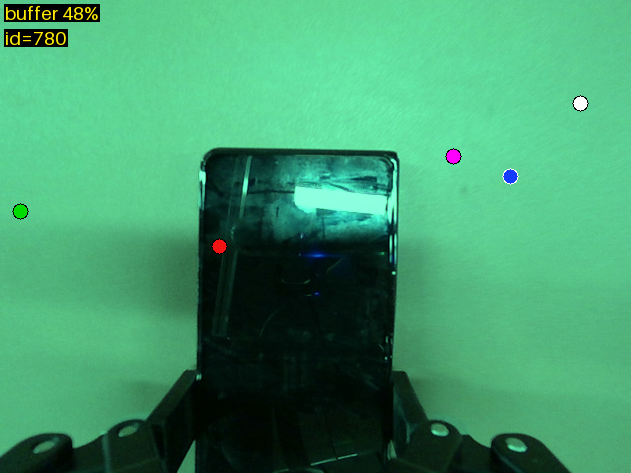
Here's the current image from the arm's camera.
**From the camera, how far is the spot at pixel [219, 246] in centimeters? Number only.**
13.1

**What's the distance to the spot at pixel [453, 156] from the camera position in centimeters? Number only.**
14.7

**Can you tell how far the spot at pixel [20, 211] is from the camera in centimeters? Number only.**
14.9

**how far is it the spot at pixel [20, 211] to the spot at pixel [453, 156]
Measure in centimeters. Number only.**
17.1

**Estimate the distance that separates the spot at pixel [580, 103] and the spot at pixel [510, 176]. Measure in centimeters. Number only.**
3.8

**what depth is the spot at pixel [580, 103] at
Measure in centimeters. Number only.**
14.5

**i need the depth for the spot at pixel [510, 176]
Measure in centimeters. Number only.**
14.8

